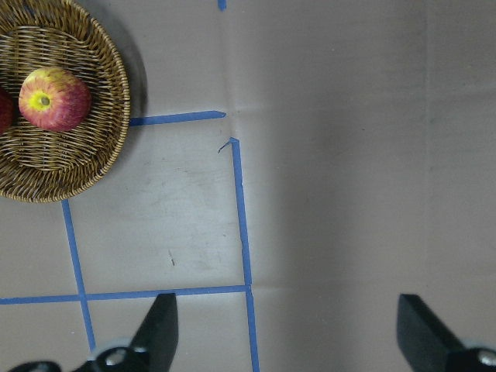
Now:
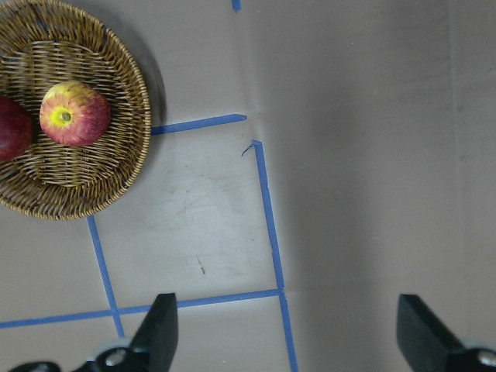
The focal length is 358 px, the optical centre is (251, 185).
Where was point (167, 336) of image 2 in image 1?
on the gripper
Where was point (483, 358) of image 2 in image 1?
on the gripper
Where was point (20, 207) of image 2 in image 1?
out of view
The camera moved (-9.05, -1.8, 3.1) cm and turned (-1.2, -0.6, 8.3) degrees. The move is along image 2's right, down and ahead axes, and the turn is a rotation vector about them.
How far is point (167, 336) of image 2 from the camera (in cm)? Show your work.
In image 1: it moves with the camera, so can't triangulate
Estimated depth ≈ 13.4 cm
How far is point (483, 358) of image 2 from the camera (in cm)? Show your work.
In image 1: it moves with the camera, so can't triangulate
Estimated depth ≈ 9.8 cm
